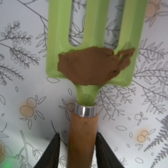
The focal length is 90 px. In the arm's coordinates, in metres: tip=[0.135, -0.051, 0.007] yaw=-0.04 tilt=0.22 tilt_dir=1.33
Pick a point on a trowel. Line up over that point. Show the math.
Trowel: pixel (93, 29)
Where the gripper would land: (76, 137)
Gap right in the image: about 0.012 m
Gap up in the image: about 0.092 m
Image right, in the arm's axes = (cos(yaw), sin(yaw)) = (cos(-0.04), sin(-0.04)) = (0.999, -0.040)
Image up, in the arm's axes = (-sin(yaw), cos(yaw)) = (0.040, 0.999)
Move = gap right * image right + gap up * image up = 0.012 * (0.999, -0.040) + 0.092 * (0.040, 0.999) = (0.016, 0.091) m
New position = tip + move = (0.135, -0.051) + (0.016, 0.091) = (0.151, 0.040) m
Distance to move = sqrt(0.016^2 + 0.091^2) = 0.092 m
Lined up before moving (within 0.02 m)? 0.092 >= 0.02, so no
